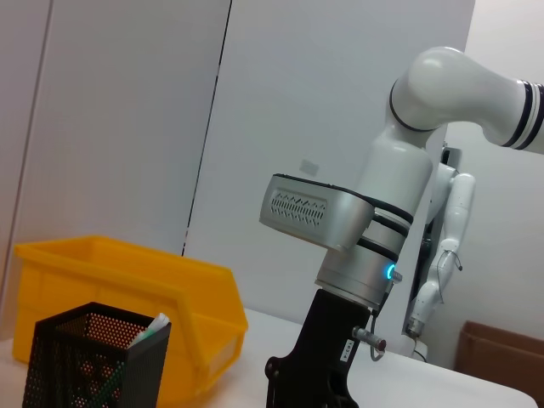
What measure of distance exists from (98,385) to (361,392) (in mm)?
381

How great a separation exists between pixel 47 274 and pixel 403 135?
36.0 cm

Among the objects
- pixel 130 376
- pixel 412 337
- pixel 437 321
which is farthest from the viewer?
pixel 437 321

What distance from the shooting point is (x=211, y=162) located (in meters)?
0.918

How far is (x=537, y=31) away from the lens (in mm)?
2563

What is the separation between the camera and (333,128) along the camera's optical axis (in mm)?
859

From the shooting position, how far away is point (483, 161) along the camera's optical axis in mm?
2643

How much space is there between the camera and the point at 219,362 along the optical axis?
20.57 inches

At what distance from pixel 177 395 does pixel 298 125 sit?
0.522 m

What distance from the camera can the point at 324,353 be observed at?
0.438 m

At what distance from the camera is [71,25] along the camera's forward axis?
1.846ft

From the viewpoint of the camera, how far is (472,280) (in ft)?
8.855

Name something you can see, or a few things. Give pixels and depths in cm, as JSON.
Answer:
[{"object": "trash can", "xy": [128, 281], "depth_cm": 47.9}, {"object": "pen holder", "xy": [94, 361], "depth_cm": 34.3}]

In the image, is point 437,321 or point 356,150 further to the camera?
point 437,321

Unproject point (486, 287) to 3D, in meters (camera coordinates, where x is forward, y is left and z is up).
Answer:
(2.680, -1.129, -0.418)

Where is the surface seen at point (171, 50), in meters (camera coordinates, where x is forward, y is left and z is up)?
(0.759, 0.139, 0.228)

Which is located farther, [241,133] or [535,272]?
[535,272]

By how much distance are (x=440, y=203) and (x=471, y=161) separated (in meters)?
0.456
